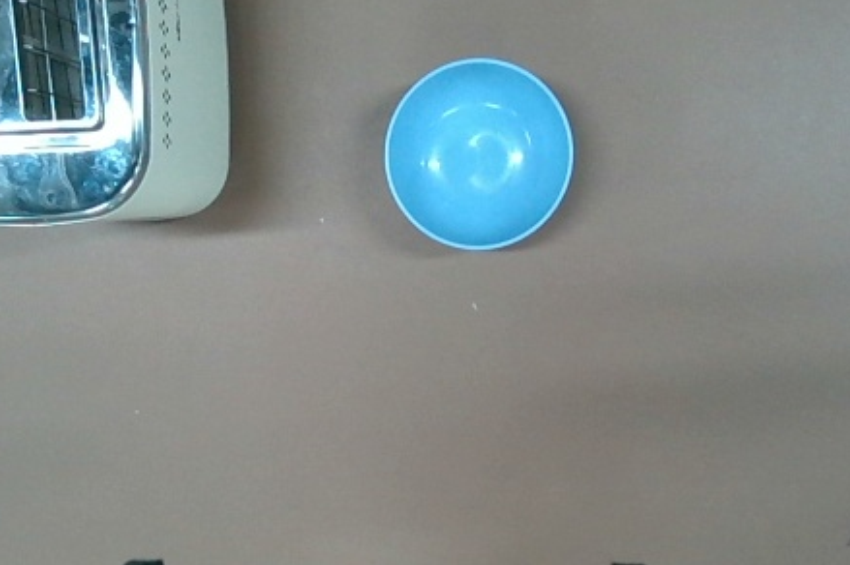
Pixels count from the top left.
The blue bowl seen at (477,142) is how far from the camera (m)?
The depth is 0.571 metres.
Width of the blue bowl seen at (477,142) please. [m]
Probably around 0.137 metres.
